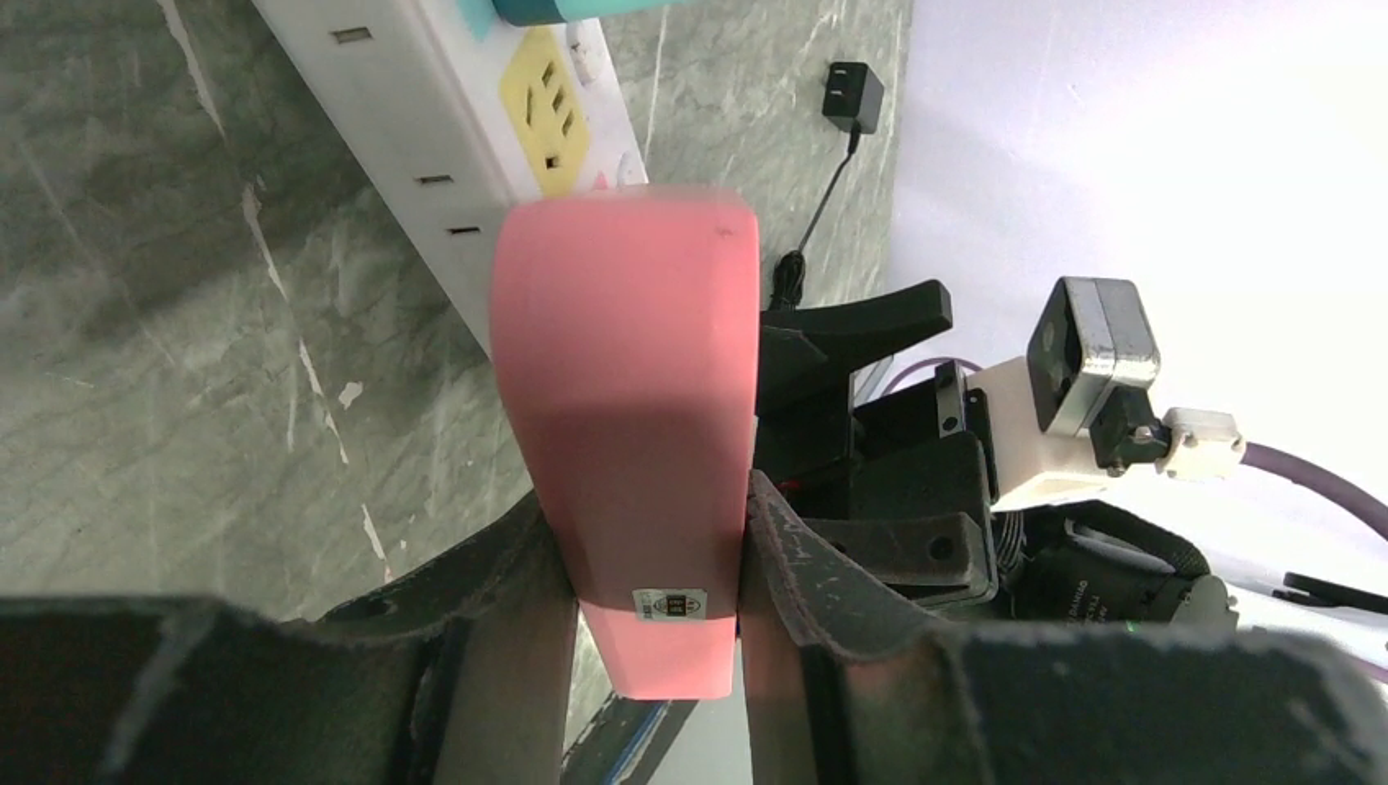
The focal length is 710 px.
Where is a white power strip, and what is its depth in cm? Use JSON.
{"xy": [475, 107], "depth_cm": 14.5}
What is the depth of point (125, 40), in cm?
14.1
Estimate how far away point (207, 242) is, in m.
0.164
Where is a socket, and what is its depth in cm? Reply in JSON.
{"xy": [547, 121], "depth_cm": 16.9}
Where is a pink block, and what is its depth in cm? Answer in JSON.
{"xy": [624, 278], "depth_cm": 8.4}
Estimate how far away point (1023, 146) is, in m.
0.658
